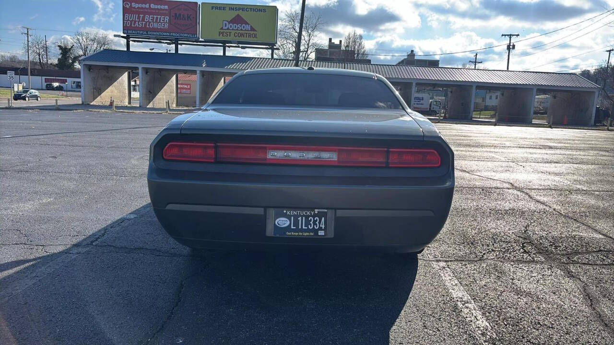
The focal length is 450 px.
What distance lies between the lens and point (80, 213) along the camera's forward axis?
489cm

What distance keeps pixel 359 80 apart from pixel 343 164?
1787 millimetres

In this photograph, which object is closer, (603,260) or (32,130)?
(603,260)

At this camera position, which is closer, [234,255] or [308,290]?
[308,290]

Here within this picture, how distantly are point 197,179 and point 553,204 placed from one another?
16.8 feet

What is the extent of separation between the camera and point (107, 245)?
12.9 ft

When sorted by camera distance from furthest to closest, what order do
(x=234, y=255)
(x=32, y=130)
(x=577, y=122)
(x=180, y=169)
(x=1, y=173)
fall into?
1. (x=577, y=122)
2. (x=32, y=130)
3. (x=1, y=173)
4. (x=234, y=255)
5. (x=180, y=169)

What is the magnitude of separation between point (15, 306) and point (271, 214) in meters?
1.68

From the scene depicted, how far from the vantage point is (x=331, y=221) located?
272 centimetres

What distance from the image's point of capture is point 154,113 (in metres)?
30.3

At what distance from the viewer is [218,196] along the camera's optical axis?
106 inches

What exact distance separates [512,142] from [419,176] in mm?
14927

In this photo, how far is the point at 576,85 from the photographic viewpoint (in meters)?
38.6

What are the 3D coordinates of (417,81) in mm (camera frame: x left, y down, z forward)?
(-9357, -7733, 37719)

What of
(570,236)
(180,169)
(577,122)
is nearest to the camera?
(180,169)

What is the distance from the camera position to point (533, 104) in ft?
127

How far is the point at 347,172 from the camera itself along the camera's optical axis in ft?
9.02

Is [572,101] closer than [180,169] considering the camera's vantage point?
No

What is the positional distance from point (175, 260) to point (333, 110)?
5.78 feet

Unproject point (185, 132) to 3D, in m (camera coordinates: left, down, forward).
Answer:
(0.77, -0.26, 2.82)

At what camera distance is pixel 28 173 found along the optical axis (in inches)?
274

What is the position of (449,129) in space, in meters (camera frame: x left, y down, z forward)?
(-7.45, -2.25, 23.34)

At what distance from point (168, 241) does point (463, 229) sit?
9.75 ft
